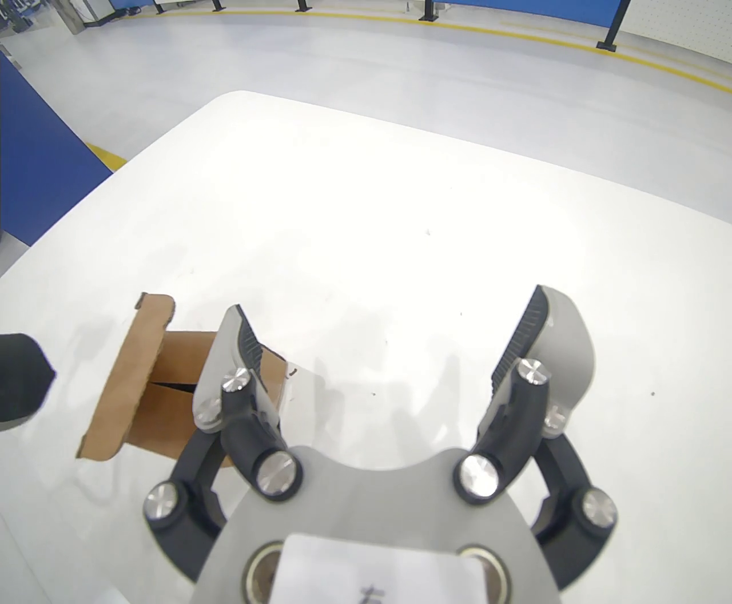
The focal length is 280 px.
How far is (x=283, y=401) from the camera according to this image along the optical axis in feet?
0.78

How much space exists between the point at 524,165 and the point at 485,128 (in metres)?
1.39

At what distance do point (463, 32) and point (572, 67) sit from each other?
94.8cm

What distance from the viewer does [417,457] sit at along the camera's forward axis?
0.21 m

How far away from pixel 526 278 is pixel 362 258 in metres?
0.17

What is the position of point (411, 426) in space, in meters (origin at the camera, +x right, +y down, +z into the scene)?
(0.031, 0.111, 0.221)

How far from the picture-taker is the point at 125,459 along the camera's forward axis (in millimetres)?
219

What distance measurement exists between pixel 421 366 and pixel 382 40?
2.91m

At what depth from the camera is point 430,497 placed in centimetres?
5.3

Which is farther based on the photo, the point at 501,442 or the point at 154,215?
the point at 154,215

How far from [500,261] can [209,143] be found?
1.622 feet

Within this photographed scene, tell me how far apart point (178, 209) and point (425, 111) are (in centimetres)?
167.4

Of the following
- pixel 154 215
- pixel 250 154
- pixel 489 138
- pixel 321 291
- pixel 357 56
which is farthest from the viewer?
pixel 357 56

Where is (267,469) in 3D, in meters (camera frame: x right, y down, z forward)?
(-0.022, 0.038, 0.055)

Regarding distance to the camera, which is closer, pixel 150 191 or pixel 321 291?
pixel 321 291

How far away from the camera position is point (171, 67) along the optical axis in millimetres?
2397

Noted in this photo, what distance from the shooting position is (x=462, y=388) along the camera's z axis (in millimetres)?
233

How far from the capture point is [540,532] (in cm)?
6.3

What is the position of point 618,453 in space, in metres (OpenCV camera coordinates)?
(0.187, 0.126, 0.200)

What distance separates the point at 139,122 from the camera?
6.320 feet

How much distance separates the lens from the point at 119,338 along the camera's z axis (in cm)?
27.8

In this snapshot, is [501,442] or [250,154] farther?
[250,154]

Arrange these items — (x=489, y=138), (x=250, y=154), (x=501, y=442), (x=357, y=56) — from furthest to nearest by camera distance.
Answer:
(x=357, y=56), (x=489, y=138), (x=250, y=154), (x=501, y=442)
